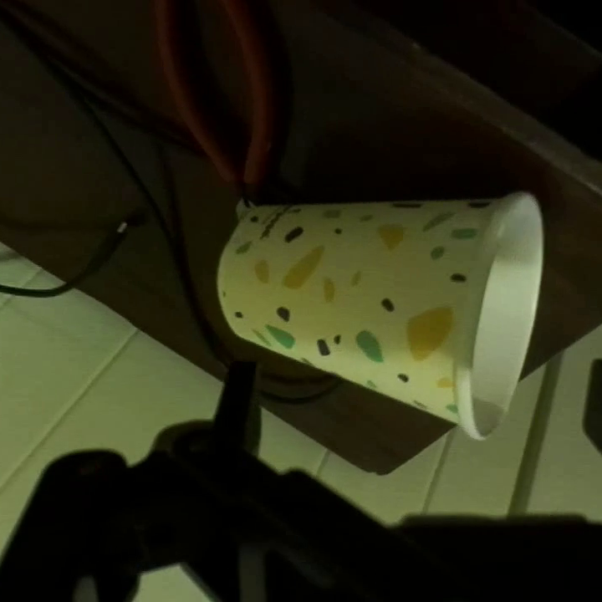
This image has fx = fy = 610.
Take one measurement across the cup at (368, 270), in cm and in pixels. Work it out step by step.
Actual span ≈ 13.0 cm
Edges: (237, 226), (533, 327)
Apparent span = √((533 − 237)² + (327 − 226)²) = 313 px
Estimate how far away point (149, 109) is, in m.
0.293
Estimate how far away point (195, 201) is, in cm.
32.1
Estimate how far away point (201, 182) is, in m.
0.309
